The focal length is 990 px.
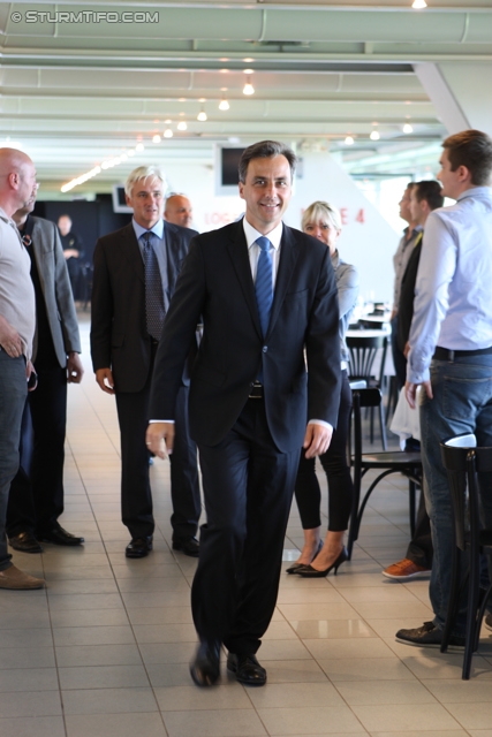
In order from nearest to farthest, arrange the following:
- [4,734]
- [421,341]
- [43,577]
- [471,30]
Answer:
[4,734] → [421,341] → [43,577] → [471,30]

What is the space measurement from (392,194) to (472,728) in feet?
75.7

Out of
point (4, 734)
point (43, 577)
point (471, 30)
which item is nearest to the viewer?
point (4, 734)

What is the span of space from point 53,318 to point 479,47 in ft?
17.1

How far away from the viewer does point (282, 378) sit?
3.22 metres

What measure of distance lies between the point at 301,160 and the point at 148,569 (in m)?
12.0

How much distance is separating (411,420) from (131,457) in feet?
5.25

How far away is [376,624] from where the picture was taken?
398 centimetres

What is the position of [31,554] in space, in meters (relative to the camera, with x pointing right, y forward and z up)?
(-1.06, 4.93, -0.92)

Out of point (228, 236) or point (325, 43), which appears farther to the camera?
point (325, 43)

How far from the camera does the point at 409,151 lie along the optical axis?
782 inches

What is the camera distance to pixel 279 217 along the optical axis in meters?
3.25

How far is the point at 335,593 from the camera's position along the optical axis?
437 cm

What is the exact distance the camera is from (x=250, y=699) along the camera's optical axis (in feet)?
10.5

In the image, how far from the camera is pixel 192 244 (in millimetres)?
3248

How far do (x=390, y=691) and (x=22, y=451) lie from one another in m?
2.59

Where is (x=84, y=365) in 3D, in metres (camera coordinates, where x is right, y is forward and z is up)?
(-2.35, 14.46, 0.04)

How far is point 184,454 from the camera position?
16.4ft

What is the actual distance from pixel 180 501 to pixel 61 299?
118 cm

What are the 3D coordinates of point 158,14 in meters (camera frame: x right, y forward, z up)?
(-0.69, 7.88, 2.81)

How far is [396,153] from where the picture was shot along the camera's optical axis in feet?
66.8

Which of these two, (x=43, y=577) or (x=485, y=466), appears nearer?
(x=485, y=466)
